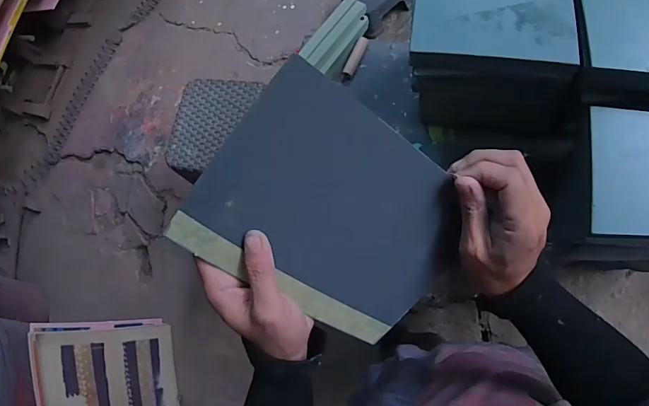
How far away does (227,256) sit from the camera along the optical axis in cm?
30.9

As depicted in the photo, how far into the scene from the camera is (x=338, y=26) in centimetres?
75.5

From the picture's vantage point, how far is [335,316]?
0.351 meters

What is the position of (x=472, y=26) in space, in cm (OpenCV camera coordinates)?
(17.5, -20.3, 46.0)

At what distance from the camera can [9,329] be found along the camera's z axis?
1.098m

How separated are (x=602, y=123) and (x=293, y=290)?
40.2 cm

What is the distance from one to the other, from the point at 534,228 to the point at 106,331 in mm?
1536

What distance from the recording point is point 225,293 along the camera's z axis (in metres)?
0.307

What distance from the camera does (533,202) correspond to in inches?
11.16

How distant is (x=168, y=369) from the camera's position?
164.5 cm

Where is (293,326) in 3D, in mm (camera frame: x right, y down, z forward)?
(-22, 90, 304)

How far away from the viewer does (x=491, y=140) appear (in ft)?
2.217

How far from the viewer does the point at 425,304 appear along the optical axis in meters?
1.349

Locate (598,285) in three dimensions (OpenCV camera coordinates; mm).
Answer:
(928, 326, 1267)

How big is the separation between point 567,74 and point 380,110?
35.9 cm
